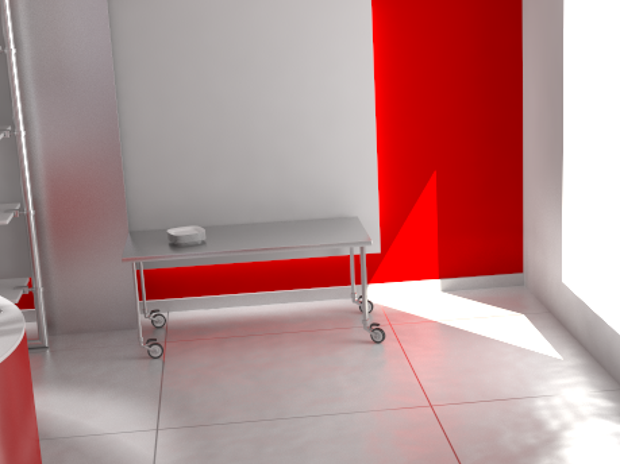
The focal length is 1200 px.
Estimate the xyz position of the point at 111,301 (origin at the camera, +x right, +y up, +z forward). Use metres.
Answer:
(-1.34, -0.47, 8.18)

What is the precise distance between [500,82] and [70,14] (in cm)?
296

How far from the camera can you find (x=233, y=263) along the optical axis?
8.57 meters

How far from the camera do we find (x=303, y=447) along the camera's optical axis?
20.1 feet

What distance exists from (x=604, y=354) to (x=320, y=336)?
189 centimetres

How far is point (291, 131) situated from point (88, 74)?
136 centimetres

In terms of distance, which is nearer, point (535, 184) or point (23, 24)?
point (23, 24)

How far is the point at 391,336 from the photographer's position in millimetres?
7792

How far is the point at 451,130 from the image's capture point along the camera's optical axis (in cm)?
849

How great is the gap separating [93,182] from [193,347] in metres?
1.28

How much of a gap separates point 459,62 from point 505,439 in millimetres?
3217

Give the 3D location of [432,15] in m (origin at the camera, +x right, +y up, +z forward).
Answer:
(0.85, 1.49, 8.29)

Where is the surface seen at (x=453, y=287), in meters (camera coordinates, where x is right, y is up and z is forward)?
(1.05, -0.41, 8.74)

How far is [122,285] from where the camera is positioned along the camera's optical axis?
816 centimetres

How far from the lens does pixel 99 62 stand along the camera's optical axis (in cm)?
782

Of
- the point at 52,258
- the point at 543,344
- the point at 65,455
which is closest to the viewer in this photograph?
the point at 65,455

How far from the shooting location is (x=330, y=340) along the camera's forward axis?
25.5 ft

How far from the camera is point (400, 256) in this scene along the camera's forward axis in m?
8.67

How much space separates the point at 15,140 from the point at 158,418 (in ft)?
7.02

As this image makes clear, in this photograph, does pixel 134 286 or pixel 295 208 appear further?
pixel 295 208

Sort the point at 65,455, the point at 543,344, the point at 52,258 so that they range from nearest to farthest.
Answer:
the point at 65,455 < the point at 543,344 < the point at 52,258

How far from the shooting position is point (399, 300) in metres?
8.58
